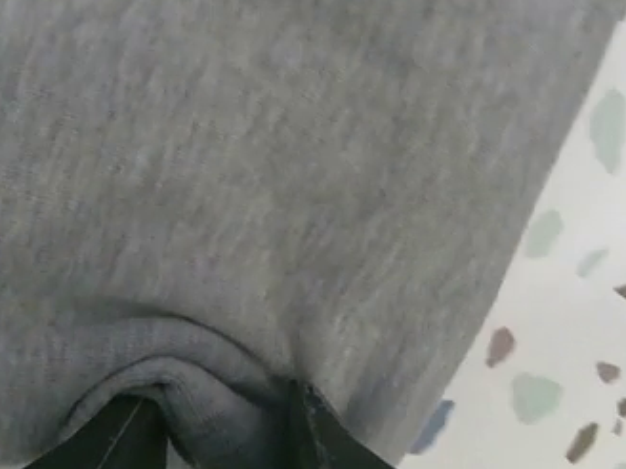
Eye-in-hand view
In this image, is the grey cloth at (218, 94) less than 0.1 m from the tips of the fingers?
yes
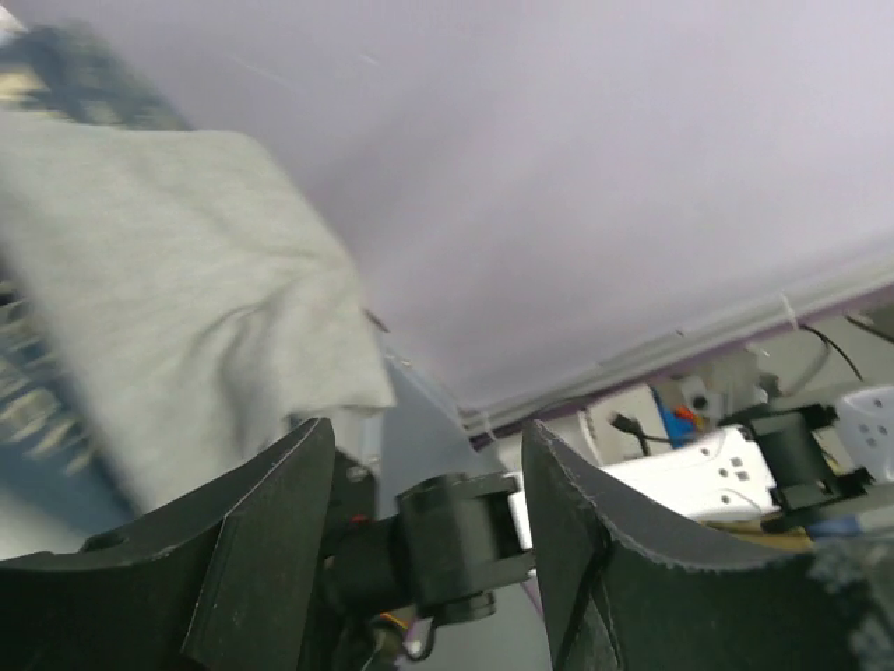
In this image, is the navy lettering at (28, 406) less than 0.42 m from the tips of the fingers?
yes
